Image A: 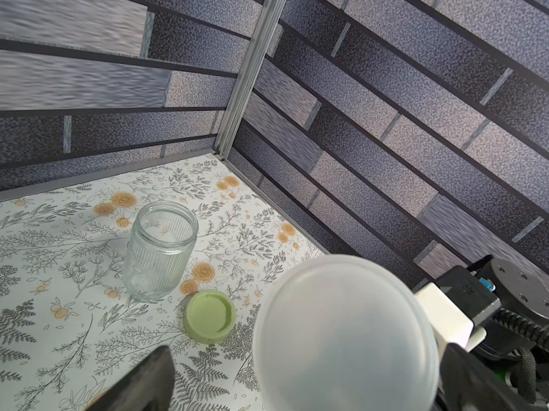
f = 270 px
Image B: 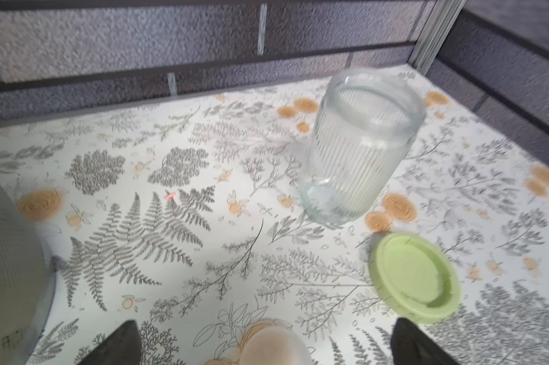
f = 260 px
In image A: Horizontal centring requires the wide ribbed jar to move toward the right.
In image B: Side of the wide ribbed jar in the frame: right.
